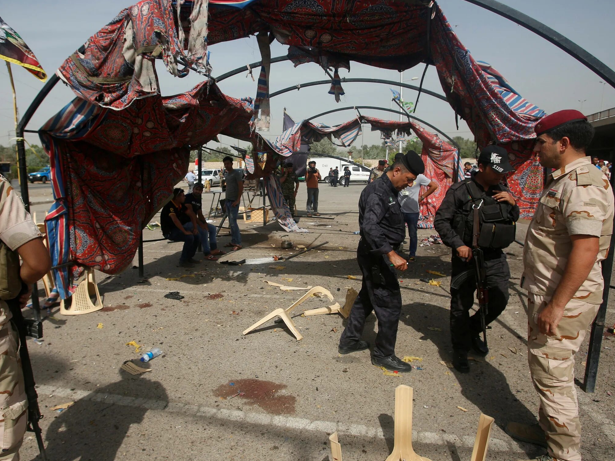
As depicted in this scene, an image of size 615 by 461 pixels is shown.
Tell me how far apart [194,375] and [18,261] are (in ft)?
7.59

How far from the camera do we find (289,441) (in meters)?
2.87

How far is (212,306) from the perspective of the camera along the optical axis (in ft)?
18.5

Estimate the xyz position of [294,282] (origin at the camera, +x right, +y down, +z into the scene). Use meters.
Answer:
(-0.25, 0.86, 6.86)

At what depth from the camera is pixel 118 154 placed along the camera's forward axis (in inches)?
228

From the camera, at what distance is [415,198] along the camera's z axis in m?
8.21

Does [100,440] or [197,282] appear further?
[197,282]

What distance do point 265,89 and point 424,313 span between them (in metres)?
3.51

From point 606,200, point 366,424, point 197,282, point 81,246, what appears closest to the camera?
point 606,200

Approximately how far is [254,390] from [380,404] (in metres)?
1.06

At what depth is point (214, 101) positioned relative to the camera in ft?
20.2

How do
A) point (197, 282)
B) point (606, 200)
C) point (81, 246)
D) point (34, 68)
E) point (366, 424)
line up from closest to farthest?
point (606, 200)
point (366, 424)
point (34, 68)
point (81, 246)
point (197, 282)

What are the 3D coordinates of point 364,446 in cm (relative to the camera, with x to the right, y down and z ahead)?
(37, 147, 286)

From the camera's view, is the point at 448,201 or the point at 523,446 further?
the point at 448,201

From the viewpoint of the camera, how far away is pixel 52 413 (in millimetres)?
3062

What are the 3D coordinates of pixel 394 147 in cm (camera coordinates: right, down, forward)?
(485, -479, 2430)

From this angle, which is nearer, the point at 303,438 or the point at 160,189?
the point at 303,438

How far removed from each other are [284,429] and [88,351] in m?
2.45

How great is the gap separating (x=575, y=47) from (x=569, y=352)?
271 cm

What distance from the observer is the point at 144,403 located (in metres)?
3.27

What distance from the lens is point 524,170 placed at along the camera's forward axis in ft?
22.0

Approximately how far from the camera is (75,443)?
9.01 feet

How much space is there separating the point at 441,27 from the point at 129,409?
4874 millimetres
